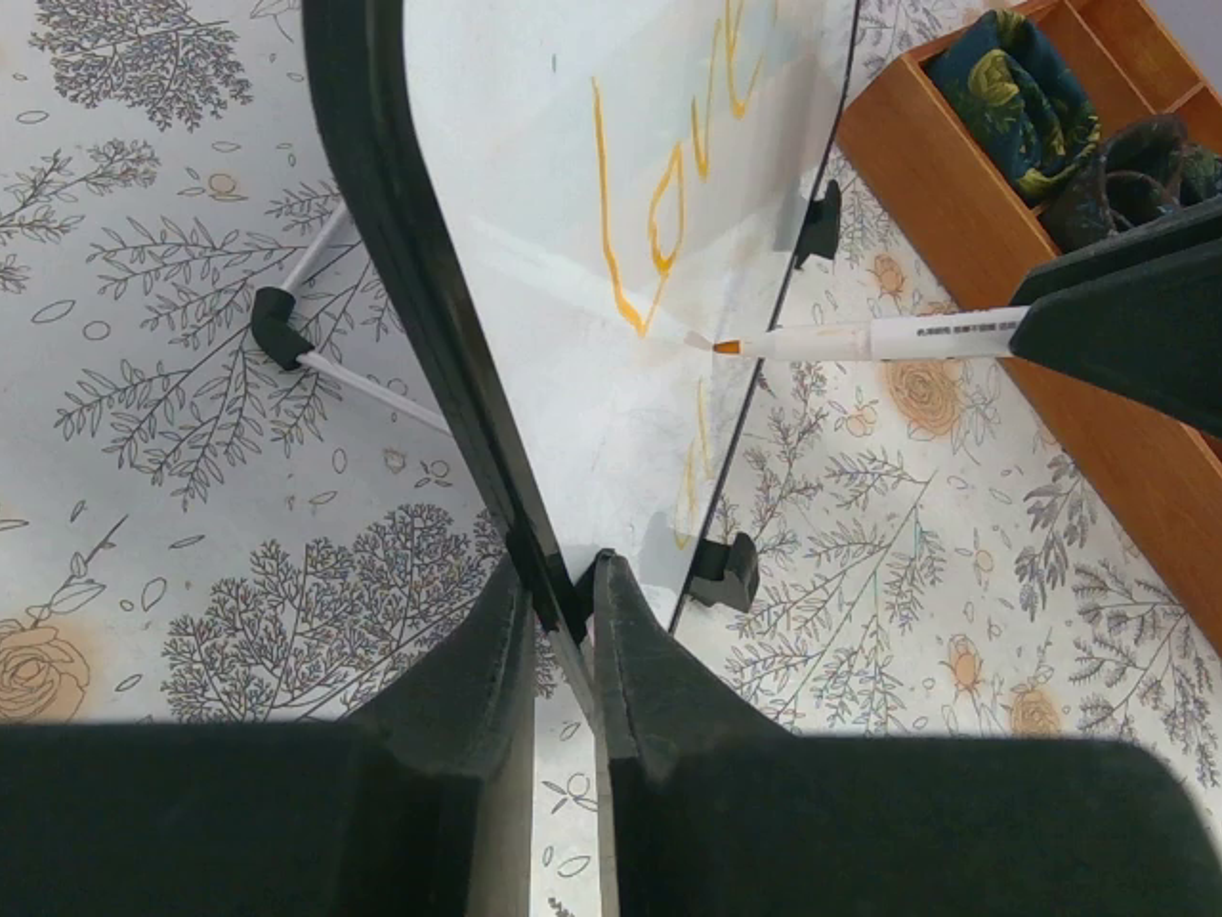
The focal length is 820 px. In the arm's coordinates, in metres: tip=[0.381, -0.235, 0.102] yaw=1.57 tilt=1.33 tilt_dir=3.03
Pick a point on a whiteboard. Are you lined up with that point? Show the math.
Whiteboard: pixel (625, 119)
Where the gripper would land if it went straight down: (438, 664)
Error right in the image ≈ -0.017 m (as if seen from straight overhead; perspective puts the point's pixel right of the landing spot)
Error up in the image ≈ 0.045 m
Image right, in the arm's axes = (cos(yaw), sin(yaw)) = (cos(1.57), sin(1.57)) = (0.001, 1.000)
Image up, in the arm's axes = (-sin(yaw), cos(yaw)) = (-1.000, 0.001)
Move = error right × image right + error up × image up = -0.017 × (0.001, 1.000) + 0.045 × (-1.000, 0.001) = (-0.045, -0.017) m
Goal = tip + move = (0.381, -0.235) + (-0.045, -0.017) = (0.336, -0.252) m
Length of the move = √((-0.045)² + (-0.017)²) = 0.048 m
Lined up (within 0.02 m)? 0.048 ≥ 0.02, so no
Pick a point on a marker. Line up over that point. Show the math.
Marker: pixel (961, 335)
Where the gripper would land if it went straight down: (438, 664)
Error right in the image ≈ 0.076 m
Error up in the image ≈ 0.051 m
Image right, in the arm's axes = (cos(yaw), sin(yaw)) = (cos(1.57), sin(1.57)) = (0.001, 1.000)
Image up, in the arm's axes = (-sin(yaw), cos(yaw)) = (-1.000, 0.001)
Move = error right × image right + error up × image up = 0.076 × (0.001, 1.000) + 0.051 × (-1.000, 0.001) = (-0.051, 0.076) m
Goal = tip + move = (0.381, -0.235) + (-0.051, 0.076) = (0.330, -0.159) m
Length of the move = √((-0.051)² + 0.076²) = 0.092 m
Lined up already (within 0.02 m)? 0.092 ≥ 0.02, so no
